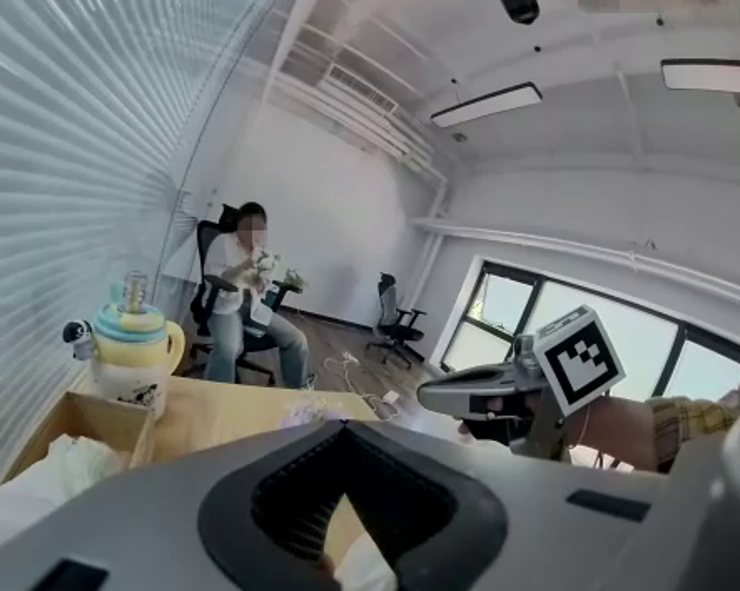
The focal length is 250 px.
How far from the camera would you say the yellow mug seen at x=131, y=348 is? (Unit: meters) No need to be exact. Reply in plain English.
The yellow mug seen at x=131, y=348 lies at roughly 0.22 m from the camera.

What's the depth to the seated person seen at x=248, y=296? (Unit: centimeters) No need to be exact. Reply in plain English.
Relative to the camera, the seated person seen at x=248, y=296 sits at a depth of 145 cm.

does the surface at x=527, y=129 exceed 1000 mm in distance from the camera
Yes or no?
yes

